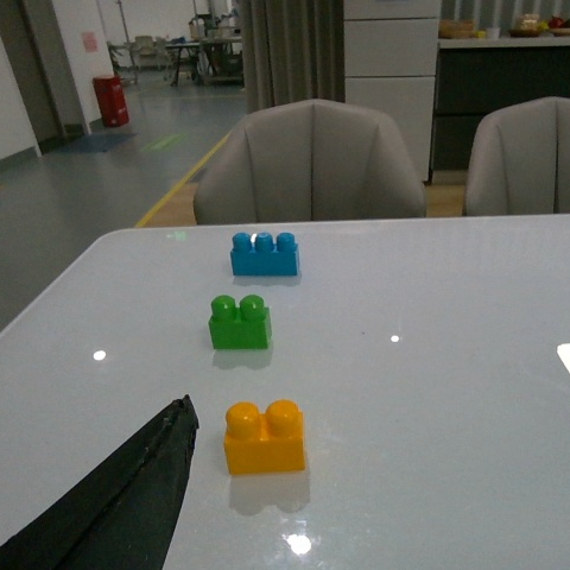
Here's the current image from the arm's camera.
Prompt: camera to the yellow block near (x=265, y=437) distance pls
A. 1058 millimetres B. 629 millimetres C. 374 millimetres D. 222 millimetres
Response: C.

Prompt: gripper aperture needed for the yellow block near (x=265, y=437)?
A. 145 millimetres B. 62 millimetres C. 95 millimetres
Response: B.

